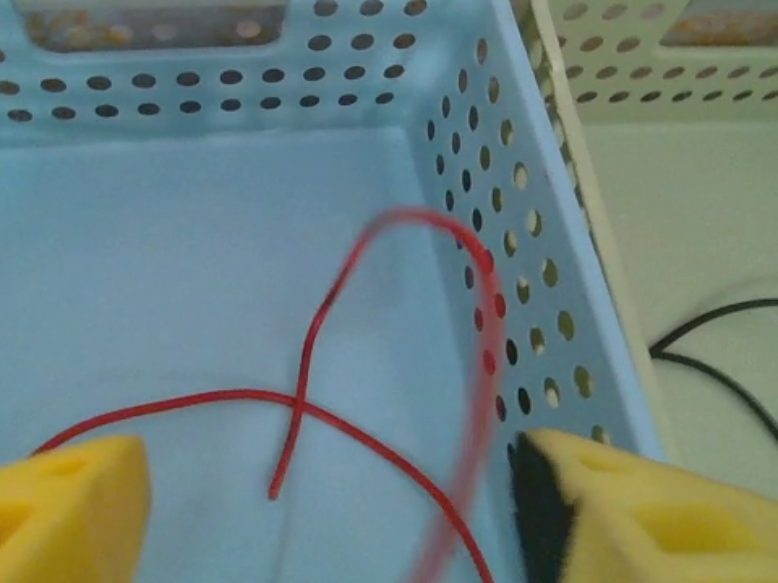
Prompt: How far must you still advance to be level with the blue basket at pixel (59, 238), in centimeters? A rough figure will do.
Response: 13

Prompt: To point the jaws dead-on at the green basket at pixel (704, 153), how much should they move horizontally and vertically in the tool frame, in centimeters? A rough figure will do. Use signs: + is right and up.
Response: 17, -2

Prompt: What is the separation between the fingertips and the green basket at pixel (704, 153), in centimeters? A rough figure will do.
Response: 26

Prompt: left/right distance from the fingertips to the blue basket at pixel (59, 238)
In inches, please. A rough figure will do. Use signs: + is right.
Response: -4

